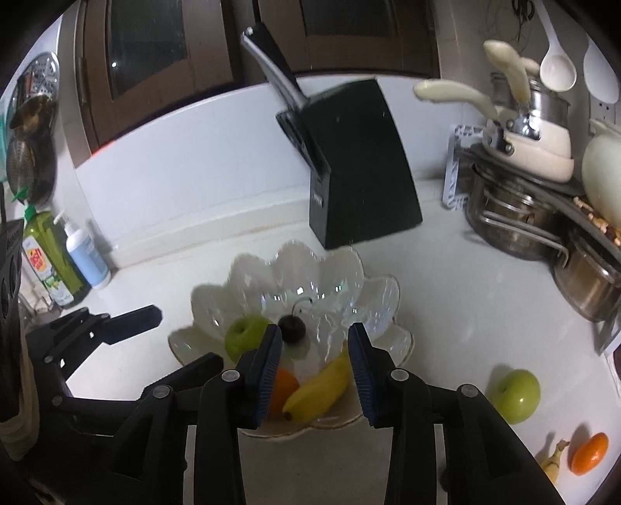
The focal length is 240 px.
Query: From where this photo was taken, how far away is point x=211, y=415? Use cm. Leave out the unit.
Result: 5.7
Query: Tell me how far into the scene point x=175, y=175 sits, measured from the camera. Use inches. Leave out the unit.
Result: 13.3
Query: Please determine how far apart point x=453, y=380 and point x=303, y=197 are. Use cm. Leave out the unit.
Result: 34.7
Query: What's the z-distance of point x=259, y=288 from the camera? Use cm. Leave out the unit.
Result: 25.1
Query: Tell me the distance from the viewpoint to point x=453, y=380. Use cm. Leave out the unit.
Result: 17.4
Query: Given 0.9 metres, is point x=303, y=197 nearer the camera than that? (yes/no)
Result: Yes.
